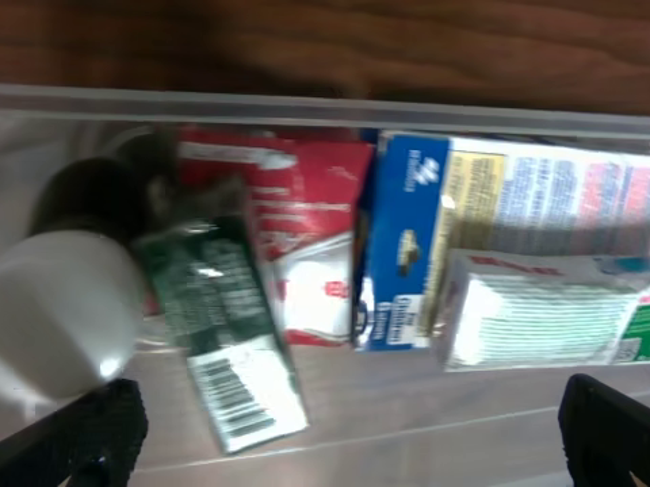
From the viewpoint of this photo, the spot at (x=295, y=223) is 16.3 centimeters away.
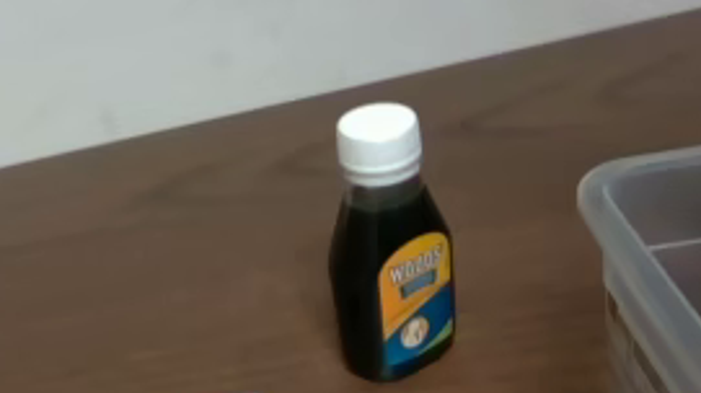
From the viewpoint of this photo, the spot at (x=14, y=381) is 37.9 centimeters away.
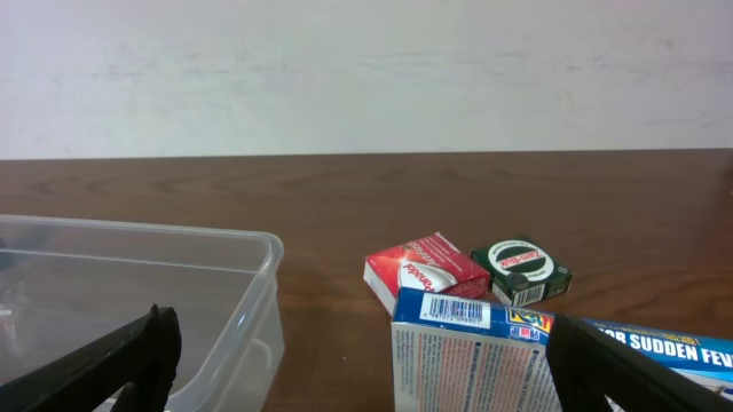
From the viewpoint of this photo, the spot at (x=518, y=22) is 50.4 centimeters away.
